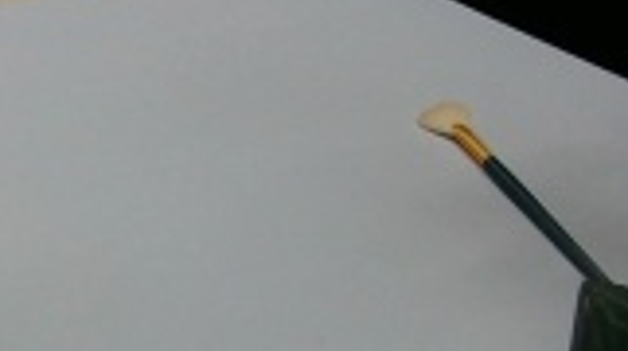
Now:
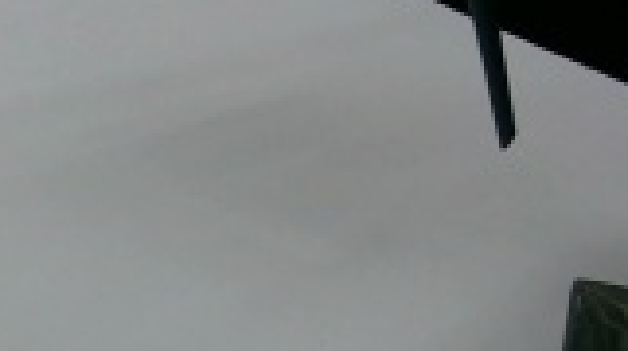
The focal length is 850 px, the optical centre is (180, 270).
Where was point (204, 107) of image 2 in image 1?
[273, 110]
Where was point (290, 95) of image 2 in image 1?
[355, 103]
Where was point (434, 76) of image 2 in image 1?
[495, 90]
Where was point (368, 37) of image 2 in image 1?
[431, 52]
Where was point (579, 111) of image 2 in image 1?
out of view
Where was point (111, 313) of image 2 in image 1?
[186, 290]
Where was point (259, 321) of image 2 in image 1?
[322, 304]
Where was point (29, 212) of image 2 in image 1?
[111, 197]
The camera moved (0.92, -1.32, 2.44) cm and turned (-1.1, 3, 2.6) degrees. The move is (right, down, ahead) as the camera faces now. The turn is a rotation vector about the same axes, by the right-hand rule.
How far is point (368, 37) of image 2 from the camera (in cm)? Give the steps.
In image 1: (431, 52)
Lens distortion: small
Corrected for the turn = (431, 52) rotated by (1.1, -3, -2.6) degrees = (374, 28)
Disparity in y = 28 − 37 = -9 px, too small to triangulate
Depth by eye ≈ 52.1 cm
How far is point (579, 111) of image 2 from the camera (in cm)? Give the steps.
In image 1: out of view, so can't triangulate
Depth by eye ≈ 47.6 cm
